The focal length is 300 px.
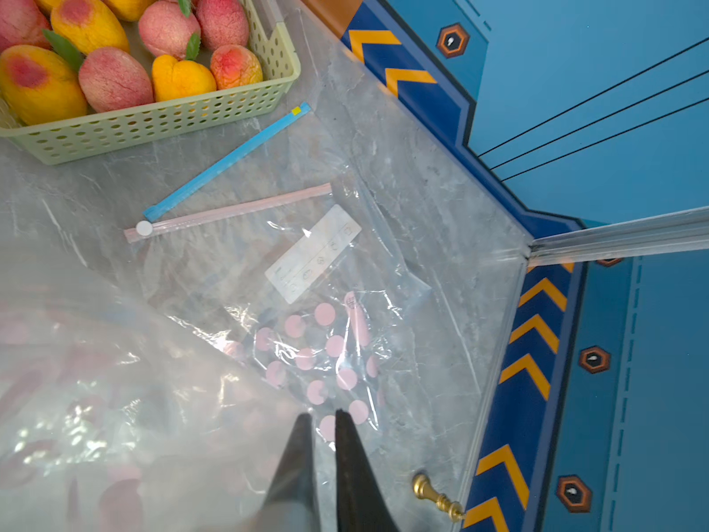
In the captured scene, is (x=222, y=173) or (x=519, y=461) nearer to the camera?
(x=222, y=173)

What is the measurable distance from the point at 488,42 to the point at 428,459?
0.581 m

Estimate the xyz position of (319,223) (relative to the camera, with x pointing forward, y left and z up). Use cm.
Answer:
(42.6, 5.3, 5.7)

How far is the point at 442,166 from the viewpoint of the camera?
0.570 metres

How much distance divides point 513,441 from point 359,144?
0.557 m

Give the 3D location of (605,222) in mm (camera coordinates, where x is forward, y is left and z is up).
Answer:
(612, -467, 77)

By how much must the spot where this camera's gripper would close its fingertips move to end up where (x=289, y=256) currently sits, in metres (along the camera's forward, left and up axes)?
(0.302, 0.081, 0.062)

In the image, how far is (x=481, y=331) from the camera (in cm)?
57.5

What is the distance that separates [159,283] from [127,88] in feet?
0.612

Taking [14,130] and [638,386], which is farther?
[638,386]

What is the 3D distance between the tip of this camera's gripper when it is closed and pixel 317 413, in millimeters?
335

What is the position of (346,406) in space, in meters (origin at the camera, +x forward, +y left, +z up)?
(0.420, 0.014, -0.182)

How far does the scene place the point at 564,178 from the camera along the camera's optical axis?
0.571 m

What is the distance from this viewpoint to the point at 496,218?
63.4 cm

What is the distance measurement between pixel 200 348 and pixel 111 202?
0.181 m

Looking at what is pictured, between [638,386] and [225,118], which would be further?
[638,386]

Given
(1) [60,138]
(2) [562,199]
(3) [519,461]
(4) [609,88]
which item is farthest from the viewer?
(2) [562,199]

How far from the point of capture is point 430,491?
44.7cm

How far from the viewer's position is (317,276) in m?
0.417

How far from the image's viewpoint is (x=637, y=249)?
580 mm

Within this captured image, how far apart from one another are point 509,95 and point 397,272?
12.15 inches

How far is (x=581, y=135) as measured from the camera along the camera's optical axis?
497 millimetres

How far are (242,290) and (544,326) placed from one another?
595 millimetres

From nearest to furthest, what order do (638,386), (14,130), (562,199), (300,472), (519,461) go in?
(300,472) → (14,130) → (638,386) → (519,461) → (562,199)

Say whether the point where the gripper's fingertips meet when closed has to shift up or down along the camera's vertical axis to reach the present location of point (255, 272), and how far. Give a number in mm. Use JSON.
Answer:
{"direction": "up", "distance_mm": 41}

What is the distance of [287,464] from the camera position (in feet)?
0.236

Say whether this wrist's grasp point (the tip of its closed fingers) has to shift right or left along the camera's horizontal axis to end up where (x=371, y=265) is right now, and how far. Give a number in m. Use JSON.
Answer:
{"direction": "right", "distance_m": 0.032}
